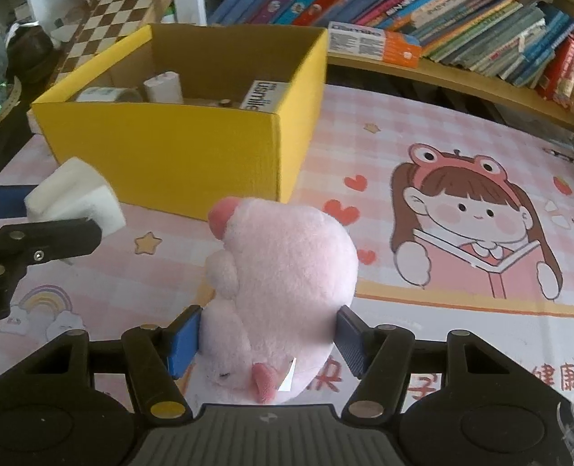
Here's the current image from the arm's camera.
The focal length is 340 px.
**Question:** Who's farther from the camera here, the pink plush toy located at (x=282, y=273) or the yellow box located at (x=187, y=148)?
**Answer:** the yellow box

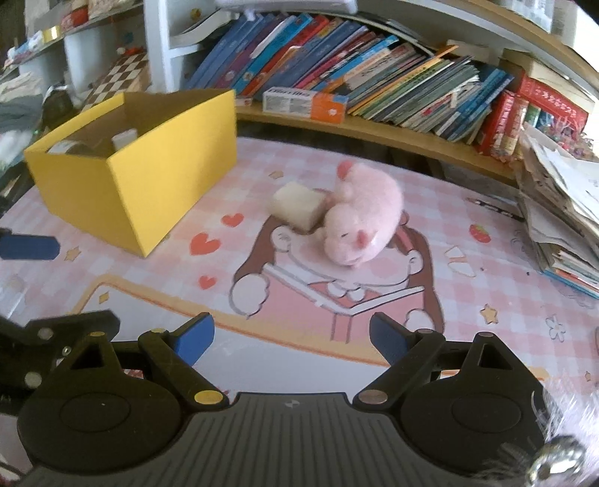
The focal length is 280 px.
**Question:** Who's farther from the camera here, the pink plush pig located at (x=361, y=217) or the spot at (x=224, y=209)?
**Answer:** the spot at (x=224, y=209)

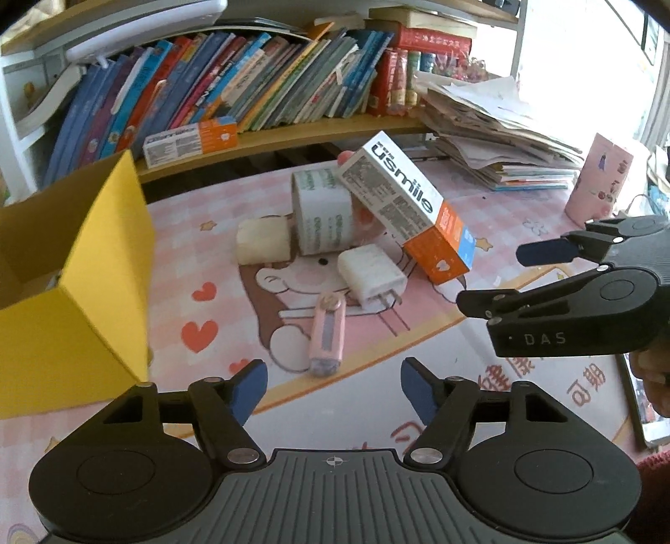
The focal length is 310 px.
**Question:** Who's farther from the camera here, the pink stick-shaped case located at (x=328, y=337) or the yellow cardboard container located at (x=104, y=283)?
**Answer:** the pink stick-shaped case

